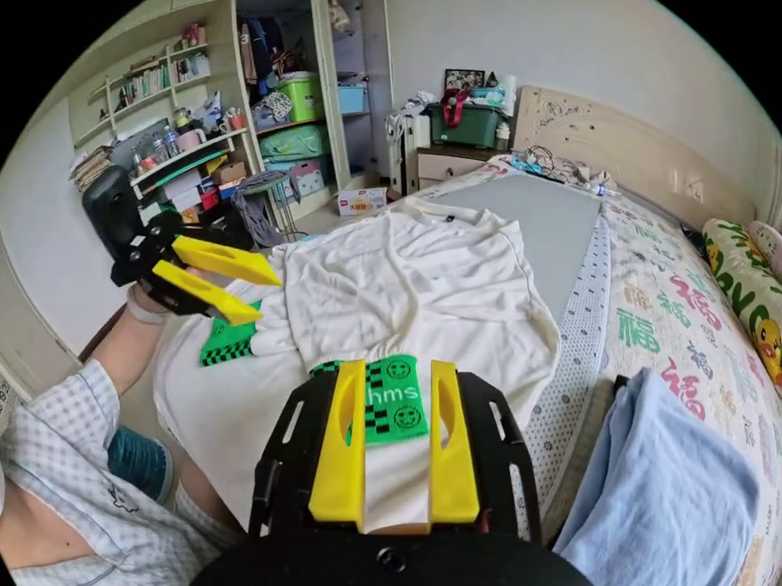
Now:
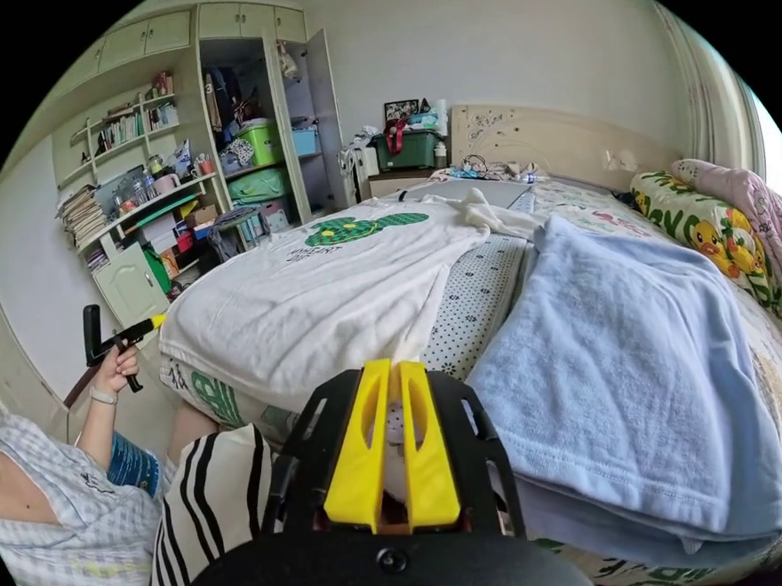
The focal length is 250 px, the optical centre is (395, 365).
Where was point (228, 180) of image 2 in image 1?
[261, 136]
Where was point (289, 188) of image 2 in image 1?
[328, 149]
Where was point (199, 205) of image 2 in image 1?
[227, 161]
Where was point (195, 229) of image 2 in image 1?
[221, 188]
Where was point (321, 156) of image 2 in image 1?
[368, 116]
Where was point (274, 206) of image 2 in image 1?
[309, 166]
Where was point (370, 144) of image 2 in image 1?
[423, 112]
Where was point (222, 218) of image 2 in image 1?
[248, 182]
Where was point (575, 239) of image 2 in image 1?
[658, 460]
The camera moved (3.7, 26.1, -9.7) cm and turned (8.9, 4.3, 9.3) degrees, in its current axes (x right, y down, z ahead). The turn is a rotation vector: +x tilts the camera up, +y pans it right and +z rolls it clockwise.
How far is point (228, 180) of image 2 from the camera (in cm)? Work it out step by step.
Match in image 1: (261, 136)
Lens distortion: too large to triangulate
Estimated depth ≈ 178.8 cm
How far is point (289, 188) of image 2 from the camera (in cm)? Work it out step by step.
Match in image 1: (328, 149)
Lens distortion: too large to triangulate
Estimated depth ≈ 231.9 cm
